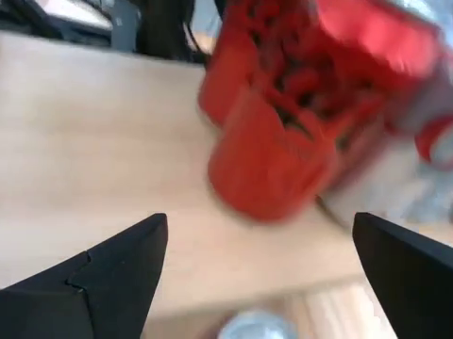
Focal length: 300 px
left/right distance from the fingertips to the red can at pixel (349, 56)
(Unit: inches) right by 1.1
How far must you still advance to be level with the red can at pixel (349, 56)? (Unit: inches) 0.7
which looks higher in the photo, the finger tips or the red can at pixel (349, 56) the red can at pixel (349, 56)
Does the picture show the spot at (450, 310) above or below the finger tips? below
